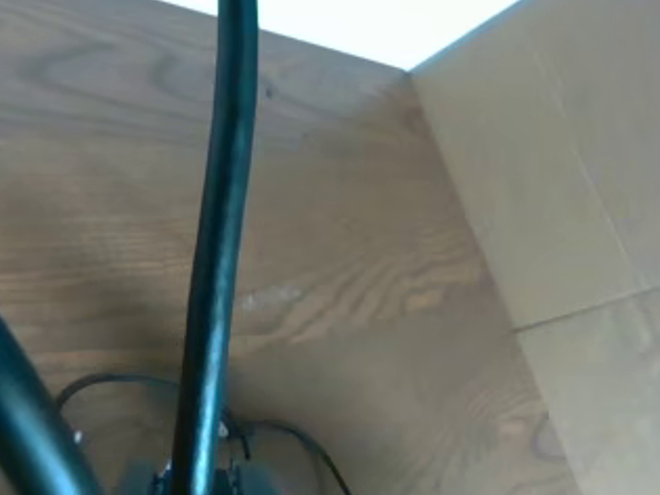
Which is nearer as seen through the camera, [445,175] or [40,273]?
[40,273]

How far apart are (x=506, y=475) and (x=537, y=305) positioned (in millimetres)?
254

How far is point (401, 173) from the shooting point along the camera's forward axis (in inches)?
36.26

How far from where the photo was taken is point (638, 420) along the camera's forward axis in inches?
36.55

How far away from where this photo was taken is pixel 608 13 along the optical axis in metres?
0.920

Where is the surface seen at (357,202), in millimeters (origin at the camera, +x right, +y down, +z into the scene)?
(27, -51, 800)

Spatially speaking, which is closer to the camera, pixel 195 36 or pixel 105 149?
pixel 105 149

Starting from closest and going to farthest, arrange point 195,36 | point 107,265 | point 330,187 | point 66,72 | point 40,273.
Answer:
point 40,273, point 107,265, point 66,72, point 195,36, point 330,187

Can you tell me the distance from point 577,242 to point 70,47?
2.280 ft

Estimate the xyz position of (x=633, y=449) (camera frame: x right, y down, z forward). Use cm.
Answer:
(37.4, 25.5, 93.1)

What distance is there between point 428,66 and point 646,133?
30.7cm

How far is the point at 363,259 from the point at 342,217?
2.01 inches

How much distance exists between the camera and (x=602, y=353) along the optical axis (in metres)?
0.946

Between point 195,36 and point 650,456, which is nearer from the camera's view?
point 195,36

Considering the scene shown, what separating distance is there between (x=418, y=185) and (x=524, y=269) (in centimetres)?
19.1

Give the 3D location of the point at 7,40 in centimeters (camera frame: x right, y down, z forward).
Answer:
(-23.9, -15.5, 47.5)

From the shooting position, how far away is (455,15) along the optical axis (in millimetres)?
964

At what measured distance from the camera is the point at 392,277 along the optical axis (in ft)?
2.619

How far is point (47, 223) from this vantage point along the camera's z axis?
44.3cm

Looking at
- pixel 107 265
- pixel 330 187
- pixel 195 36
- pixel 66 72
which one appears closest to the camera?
pixel 107 265

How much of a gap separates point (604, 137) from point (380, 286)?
37.5cm

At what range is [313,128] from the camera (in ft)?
2.579

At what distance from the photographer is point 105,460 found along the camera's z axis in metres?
0.411
